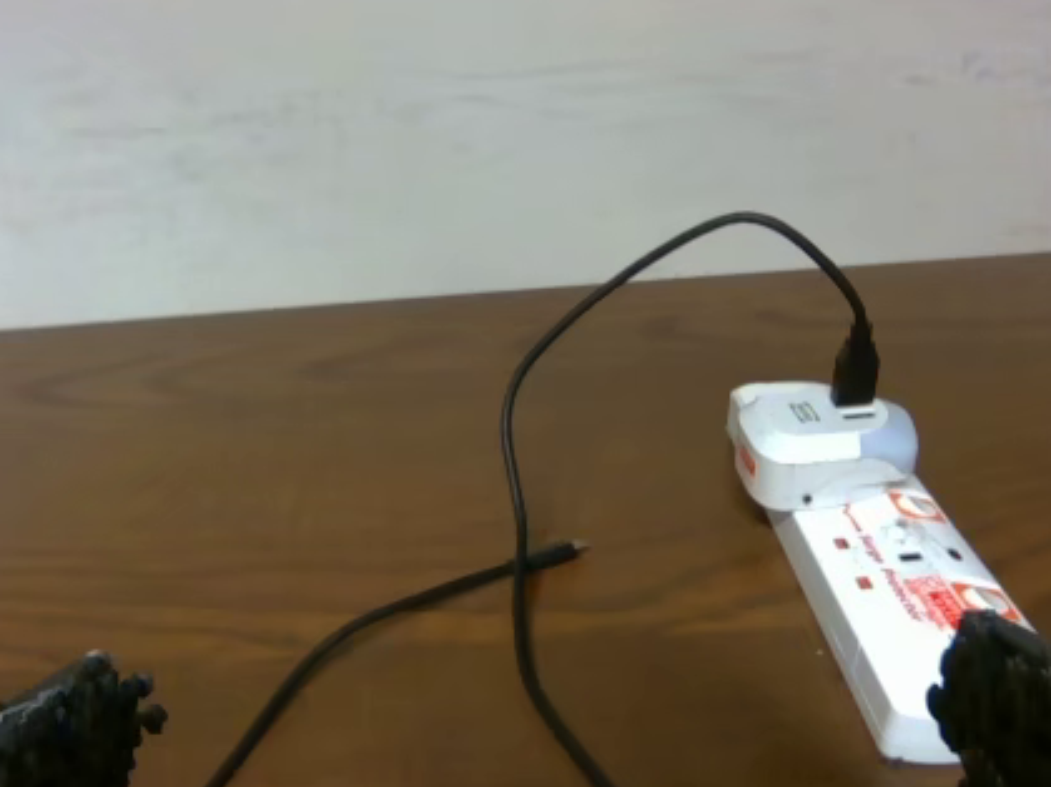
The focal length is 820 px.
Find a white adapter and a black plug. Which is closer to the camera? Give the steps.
White adapter: pixel (891, 570), depth ≈ 29.7 cm
Black plug: pixel (856, 367), depth ≈ 33.4 cm
Comparison: 29.7 < 33.4
Closer: white adapter
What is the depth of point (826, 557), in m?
0.308
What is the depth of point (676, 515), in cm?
37.4
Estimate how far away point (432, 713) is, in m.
0.292
